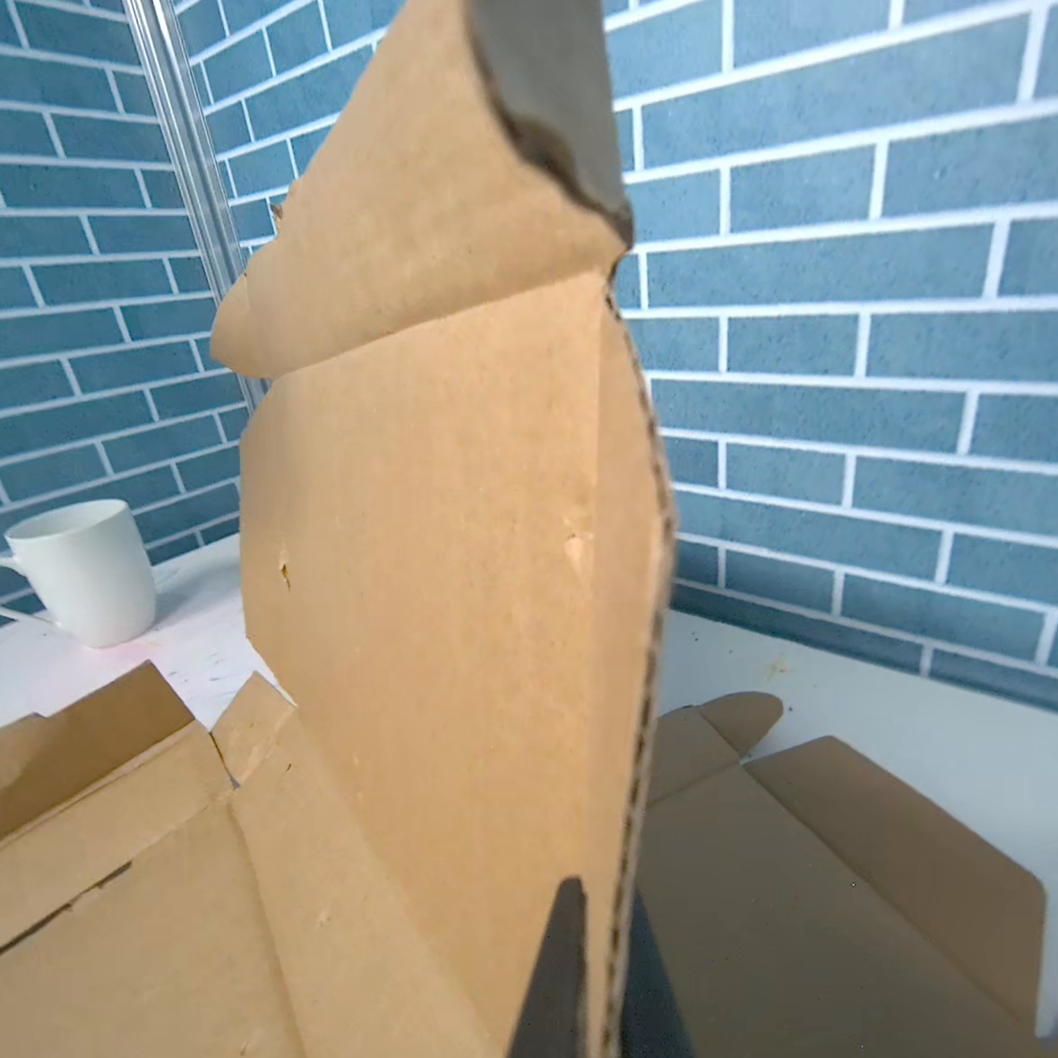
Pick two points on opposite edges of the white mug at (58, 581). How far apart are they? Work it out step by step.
True size ~ 10.7 cm
Opposite edges: (37, 515), (78, 640)
Apparent size = sqrt((78 - 37)**2 + (640 - 515)**2) = 132 px
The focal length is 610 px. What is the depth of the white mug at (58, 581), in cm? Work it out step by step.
Distance from the camera = focal length * true size / apparent size = 610 * 10.7 / 132 = 49.4 cm
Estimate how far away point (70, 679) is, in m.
0.488
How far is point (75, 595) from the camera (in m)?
0.497
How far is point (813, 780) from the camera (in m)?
0.321
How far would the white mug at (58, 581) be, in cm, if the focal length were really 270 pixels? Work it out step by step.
Distance from the camera = focal length * true size / apparent size = 270 * 10.7 / 132 = 21.9 cm
